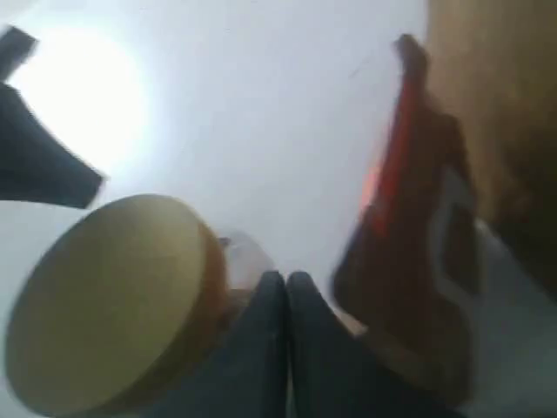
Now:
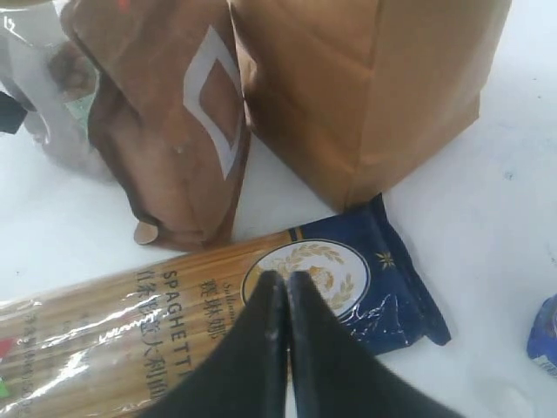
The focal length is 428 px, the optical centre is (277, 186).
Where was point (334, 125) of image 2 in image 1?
out of view
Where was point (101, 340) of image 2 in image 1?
out of view
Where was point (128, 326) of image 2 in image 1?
out of view
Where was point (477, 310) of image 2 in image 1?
out of view
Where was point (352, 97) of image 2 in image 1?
out of view
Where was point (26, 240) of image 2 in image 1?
hidden
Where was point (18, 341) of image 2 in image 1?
out of view
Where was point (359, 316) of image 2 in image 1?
out of view
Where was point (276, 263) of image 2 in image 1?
out of view
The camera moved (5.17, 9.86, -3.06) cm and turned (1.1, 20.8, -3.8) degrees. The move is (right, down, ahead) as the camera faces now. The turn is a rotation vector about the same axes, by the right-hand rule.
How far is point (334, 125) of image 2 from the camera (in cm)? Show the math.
Same point in image 1: out of view, so can't triangulate
Depth by eye ≈ 23.3 cm
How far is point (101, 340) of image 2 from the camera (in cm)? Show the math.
Same point in image 1: out of view, so can't triangulate
Depth by eye ≈ 23.3 cm
